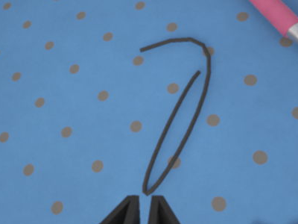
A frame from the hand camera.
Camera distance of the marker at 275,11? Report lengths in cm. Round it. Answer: 22 cm
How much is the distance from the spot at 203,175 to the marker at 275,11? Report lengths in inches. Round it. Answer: 5 in
